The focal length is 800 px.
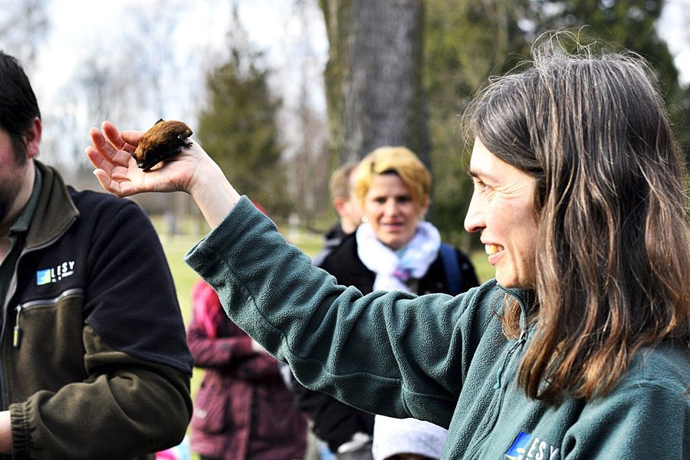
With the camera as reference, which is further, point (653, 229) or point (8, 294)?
point (8, 294)

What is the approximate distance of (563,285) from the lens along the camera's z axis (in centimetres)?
151

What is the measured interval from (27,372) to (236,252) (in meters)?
0.84

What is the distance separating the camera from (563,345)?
1.50m

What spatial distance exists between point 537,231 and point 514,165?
143 mm

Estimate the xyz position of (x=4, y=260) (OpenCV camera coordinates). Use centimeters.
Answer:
(-103, 9, 241)

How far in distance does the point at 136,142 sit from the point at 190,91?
46.1 metres

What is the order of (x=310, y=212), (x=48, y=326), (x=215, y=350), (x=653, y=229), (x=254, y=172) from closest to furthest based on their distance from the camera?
(x=653, y=229) → (x=48, y=326) → (x=215, y=350) → (x=254, y=172) → (x=310, y=212)

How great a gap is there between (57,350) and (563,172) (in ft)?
5.07

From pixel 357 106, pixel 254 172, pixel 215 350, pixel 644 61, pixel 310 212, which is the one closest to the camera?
pixel 644 61

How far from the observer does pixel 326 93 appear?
23.7ft

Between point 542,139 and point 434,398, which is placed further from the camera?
point 434,398

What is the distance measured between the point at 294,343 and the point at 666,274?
0.88 meters

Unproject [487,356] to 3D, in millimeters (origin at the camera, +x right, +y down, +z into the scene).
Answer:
(325, 286, 1811)

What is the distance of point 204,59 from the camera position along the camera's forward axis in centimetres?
4216

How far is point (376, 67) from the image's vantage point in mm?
6297

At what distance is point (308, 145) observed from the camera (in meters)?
43.9

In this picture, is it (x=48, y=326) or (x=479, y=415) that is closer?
(x=479, y=415)

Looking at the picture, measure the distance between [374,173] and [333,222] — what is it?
2143mm

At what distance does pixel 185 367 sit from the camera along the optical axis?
240 cm

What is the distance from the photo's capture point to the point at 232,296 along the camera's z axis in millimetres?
1944

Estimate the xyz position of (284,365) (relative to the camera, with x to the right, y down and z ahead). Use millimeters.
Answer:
(-326, 734, 4324)

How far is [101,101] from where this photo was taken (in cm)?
4072
